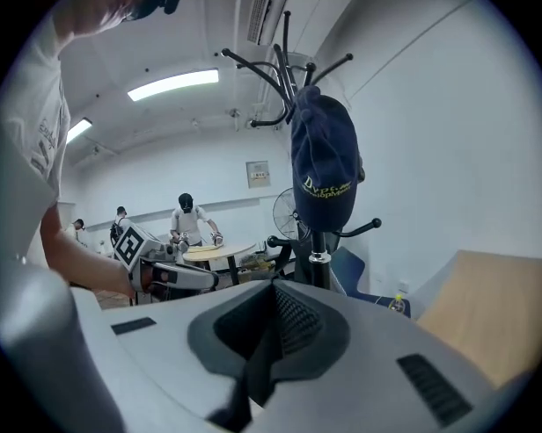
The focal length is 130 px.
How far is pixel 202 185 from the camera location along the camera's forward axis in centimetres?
241.4

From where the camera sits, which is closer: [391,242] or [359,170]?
[359,170]

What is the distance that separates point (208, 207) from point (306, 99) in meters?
2.63

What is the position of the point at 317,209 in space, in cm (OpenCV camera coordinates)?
(8.5, -1.3, 23.7)

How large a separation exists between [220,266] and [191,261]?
1.29m

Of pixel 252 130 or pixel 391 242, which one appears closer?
pixel 391 242

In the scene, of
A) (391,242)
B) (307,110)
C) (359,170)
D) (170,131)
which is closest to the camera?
(307,110)

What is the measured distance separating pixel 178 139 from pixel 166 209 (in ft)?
4.91

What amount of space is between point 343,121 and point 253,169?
105.12 inches

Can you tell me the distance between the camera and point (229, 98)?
184.8 cm

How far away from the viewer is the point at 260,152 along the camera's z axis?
2697 millimetres

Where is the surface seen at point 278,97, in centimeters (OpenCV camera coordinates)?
(12.1, -215.0, 193.6)

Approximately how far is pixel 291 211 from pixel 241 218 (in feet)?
3.50

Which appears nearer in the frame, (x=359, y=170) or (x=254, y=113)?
(x=359, y=170)

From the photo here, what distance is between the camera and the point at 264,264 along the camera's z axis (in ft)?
7.16

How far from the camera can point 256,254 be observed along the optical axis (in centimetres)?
233.1

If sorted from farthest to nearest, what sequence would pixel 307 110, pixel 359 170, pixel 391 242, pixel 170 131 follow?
pixel 170 131 → pixel 391 242 → pixel 359 170 → pixel 307 110

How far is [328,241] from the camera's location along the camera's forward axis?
1149mm

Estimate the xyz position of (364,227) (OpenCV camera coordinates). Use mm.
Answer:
(205, 25, 254)

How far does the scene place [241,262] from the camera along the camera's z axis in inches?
88.74

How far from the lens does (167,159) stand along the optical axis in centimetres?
222.4

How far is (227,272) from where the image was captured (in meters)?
2.48

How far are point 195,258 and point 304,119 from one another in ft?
5.11
